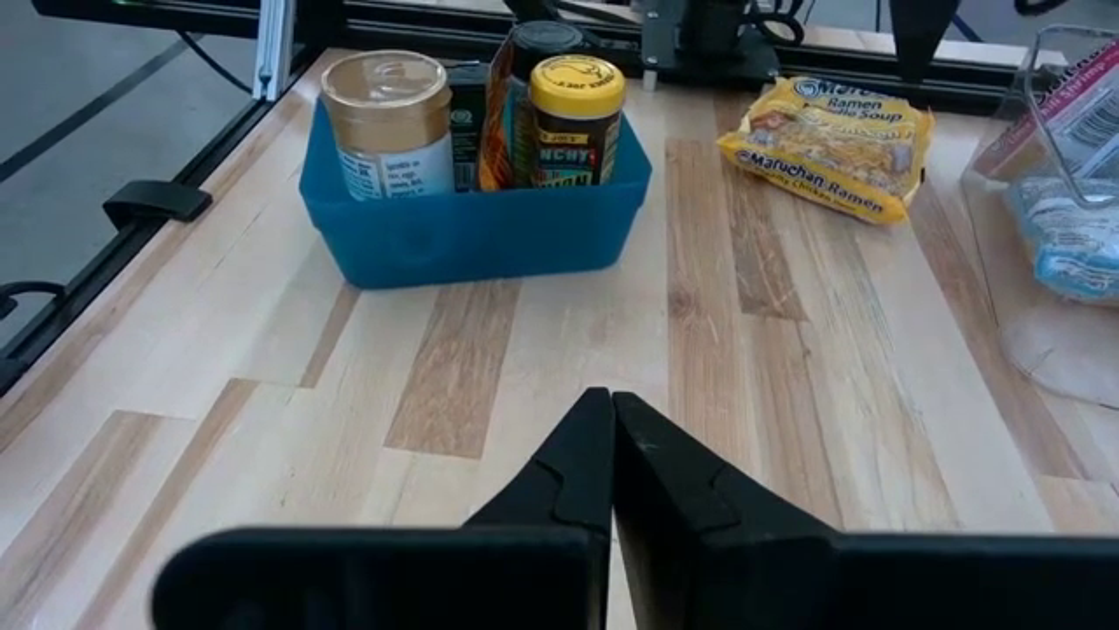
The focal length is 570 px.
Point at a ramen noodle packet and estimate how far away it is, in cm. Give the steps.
Pixel: (833, 139)
Endpoints: (749, 110), (920, 173)
Span in pixels = sqrt((920 - 749)**2 + (173 - 110)**2) = 182 px
Real span ~ 12.6 cm
Distance from the camera = focal length * real span / span in pixels = 570 * 12.6 / 182 = 39.5 cm
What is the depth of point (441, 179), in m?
0.29
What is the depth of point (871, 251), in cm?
38.1
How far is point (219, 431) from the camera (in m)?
0.26
